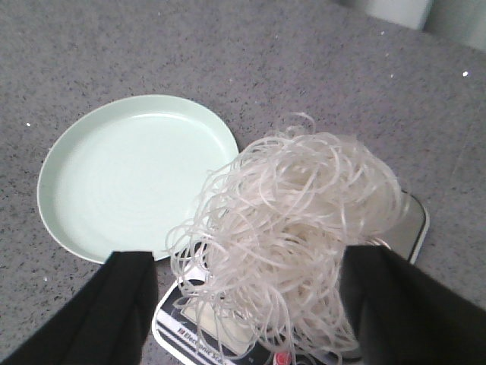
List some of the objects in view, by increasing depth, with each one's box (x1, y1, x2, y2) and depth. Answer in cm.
1. white tangled string bundle: [168, 128, 406, 363], 23.3 cm
2. black and silver kitchen scale: [152, 195, 430, 365], 27.3 cm
3. pale green plate: [37, 95, 238, 263], 36.4 cm

